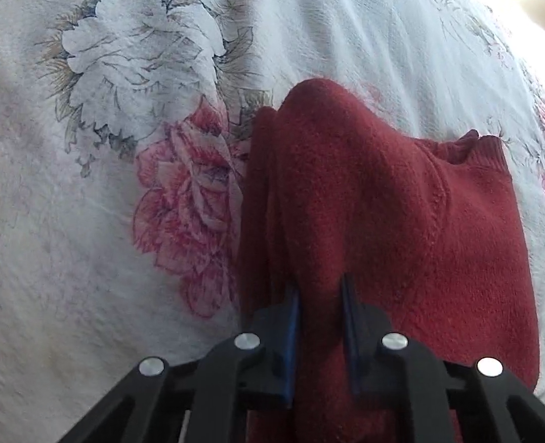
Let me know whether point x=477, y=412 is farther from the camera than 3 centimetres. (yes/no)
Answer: Yes.
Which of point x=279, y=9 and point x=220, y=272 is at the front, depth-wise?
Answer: Point x=220, y=272.
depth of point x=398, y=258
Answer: 13.0 centimetres.
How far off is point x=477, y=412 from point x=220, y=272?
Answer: 12.8 centimetres.
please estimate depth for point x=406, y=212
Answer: 13.3 centimetres.
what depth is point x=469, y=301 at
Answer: 14.4 centimetres.
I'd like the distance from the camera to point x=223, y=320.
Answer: 14.8 centimetres.
